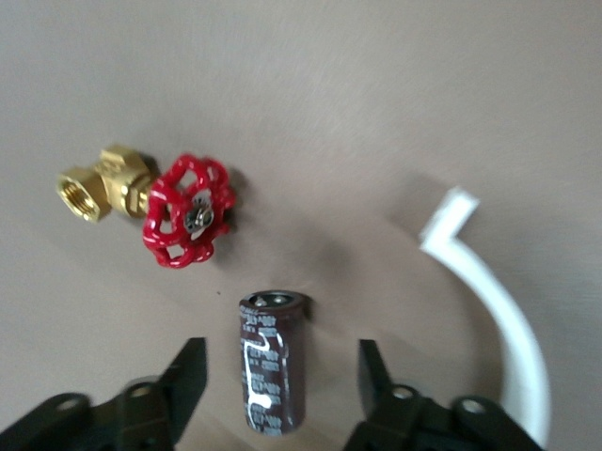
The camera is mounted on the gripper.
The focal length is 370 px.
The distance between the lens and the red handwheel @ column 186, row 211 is 0.15 metres.
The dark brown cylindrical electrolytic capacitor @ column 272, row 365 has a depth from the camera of 0.16 metres.
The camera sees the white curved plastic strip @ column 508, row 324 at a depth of 0.14 metres.
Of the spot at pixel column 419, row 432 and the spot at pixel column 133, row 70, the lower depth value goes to the spot at pixel column 419, row 432.
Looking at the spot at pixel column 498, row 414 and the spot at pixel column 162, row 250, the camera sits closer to the spot at pixel column 498, row 414.
